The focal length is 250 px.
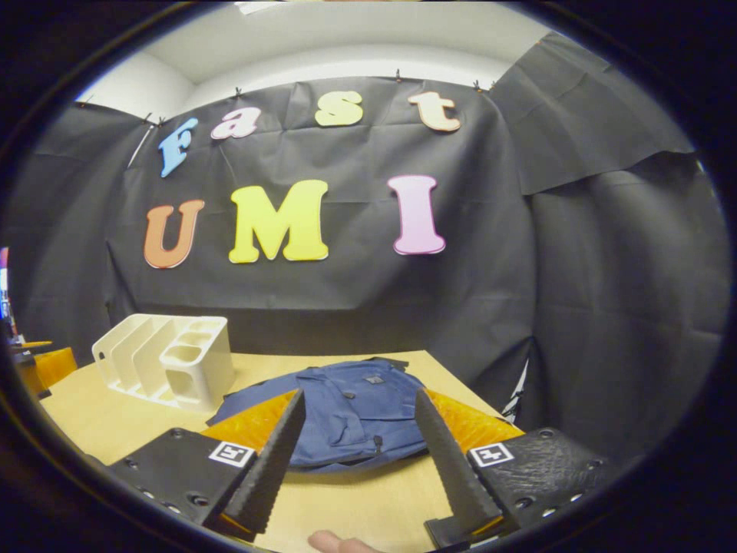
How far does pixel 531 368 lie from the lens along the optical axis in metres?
0.700

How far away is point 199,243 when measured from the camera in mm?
773

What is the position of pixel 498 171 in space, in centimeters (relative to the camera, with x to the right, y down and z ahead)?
(47.3, -44.4, 76.0)

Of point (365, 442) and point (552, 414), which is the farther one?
point (552, 414)

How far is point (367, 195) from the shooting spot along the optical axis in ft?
2.601

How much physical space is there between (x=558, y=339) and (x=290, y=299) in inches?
33.86

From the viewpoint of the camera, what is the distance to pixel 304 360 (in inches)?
29.14

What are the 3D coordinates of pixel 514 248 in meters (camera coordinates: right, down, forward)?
(0.486, -0.117, 0.738)

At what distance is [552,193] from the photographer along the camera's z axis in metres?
0.600

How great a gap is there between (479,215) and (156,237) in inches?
49.34

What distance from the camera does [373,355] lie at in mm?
803

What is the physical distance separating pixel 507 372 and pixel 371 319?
0.549 m

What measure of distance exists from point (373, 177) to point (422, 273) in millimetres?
405

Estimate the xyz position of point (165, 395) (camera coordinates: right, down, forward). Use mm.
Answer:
(-445, 283, 349)

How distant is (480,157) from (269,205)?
30.70 inches

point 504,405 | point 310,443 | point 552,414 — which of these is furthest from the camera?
point 504,405

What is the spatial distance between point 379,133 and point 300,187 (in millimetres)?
394

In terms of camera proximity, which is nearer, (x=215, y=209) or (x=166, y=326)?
(x=166, y=326)

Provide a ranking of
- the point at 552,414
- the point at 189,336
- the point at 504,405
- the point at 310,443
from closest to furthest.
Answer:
the point at 310,443 < the point at 189,336 < the point at 552,414 < the point at 504,405

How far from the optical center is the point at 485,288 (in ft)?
2.551

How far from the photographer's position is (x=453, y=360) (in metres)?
0.804

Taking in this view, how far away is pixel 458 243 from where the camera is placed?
77.1 centimetres

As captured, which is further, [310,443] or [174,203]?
[174,203]
